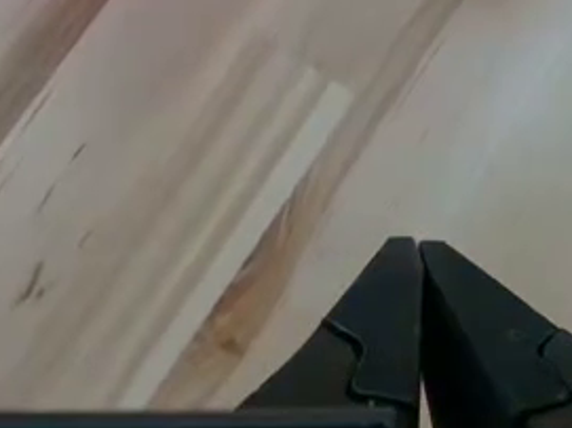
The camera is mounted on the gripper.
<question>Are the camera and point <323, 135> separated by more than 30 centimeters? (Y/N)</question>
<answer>N</answer>
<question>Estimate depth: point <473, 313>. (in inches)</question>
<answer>The camera is 3.1 inches from point <473, 313>.</answer>
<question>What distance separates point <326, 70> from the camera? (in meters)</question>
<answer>Around 0.211 meters.</answer>
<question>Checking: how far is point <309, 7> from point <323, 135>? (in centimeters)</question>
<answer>Straight line: 4.3 centimeters.</answer>
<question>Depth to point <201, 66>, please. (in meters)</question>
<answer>0.219 meters from the camera.</answer>
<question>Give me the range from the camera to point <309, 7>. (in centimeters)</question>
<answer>Point <309, 7> sits about 21.4 centimeters away.</answer>
